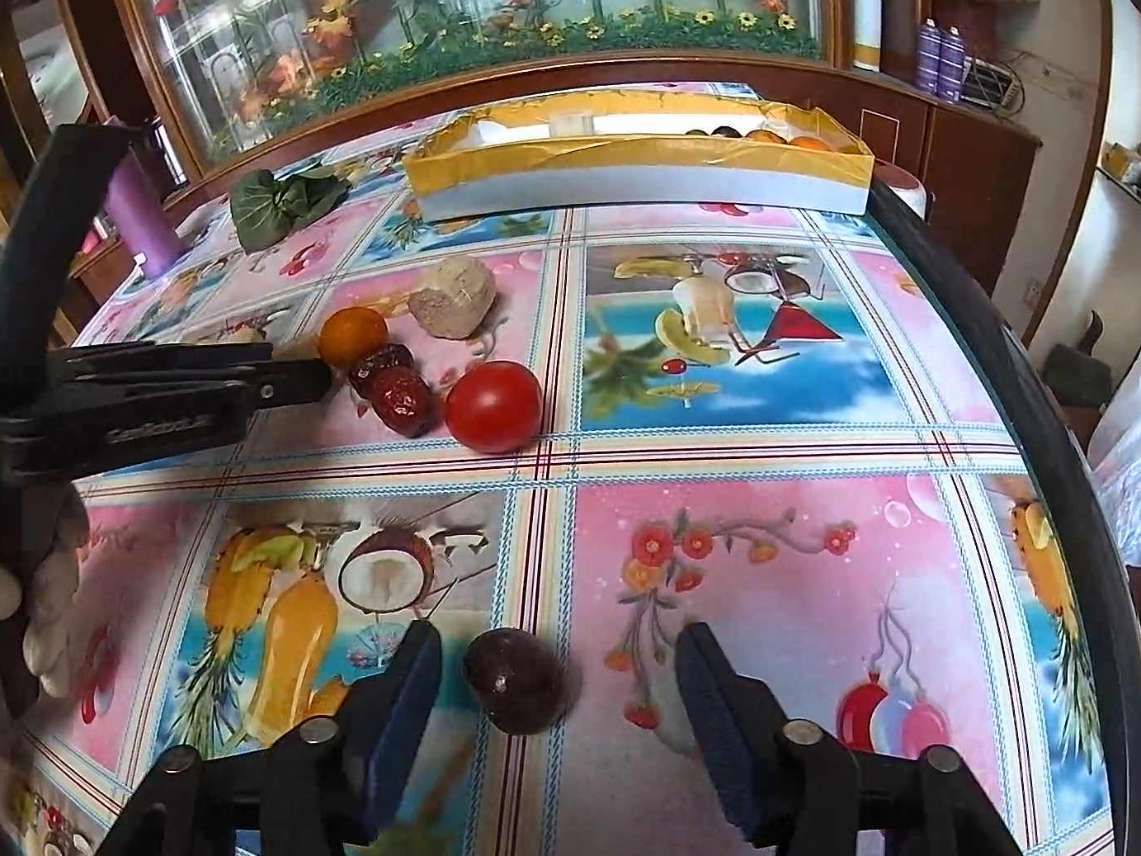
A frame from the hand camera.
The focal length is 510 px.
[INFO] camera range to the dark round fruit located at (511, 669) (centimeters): 10.9
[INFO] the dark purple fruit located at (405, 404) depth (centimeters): 17.2
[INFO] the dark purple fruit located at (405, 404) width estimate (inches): 0.8
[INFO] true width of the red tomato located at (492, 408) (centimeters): 3.1
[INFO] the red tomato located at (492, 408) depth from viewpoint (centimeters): 15.4
